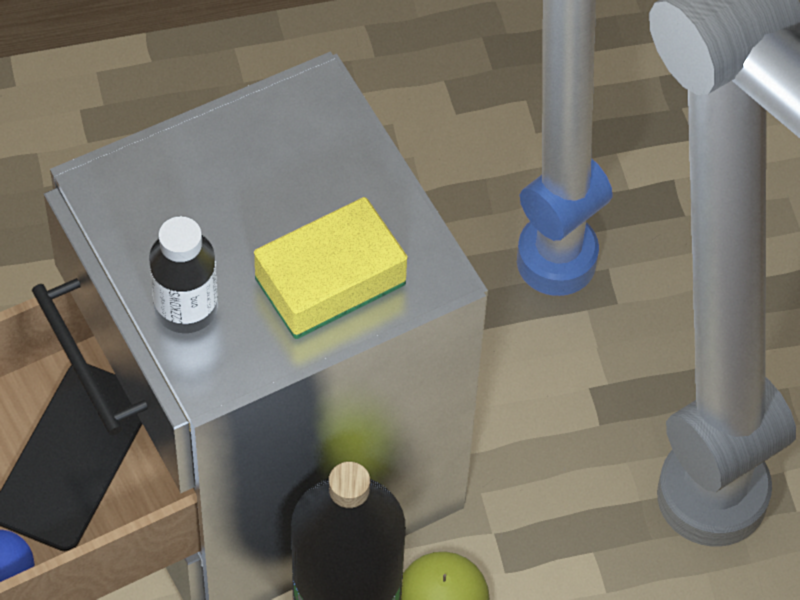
### Give an estimate of the distance between the phone @ (67, 464) and the sponge @ (330, 267). In feet, please. Number only.
1.1

### Tell me how far into the scene the spot at pixel (200, 343) sits, measured from the camera. In feet, please. Number only.
6.6

### Is the gap between the camera and the sponge @ (330, 267) smaller than 10 feet?
Yes.

### Give me the direct distance from the bottle @ (183, 277) to the spot at pixel (357, 181). In feet, please. Number only.
0.6

### what's the real distance the spot at pixel (736, 519) to the spot at pixel (213, 320)
In feet, please. Number only.
1.8

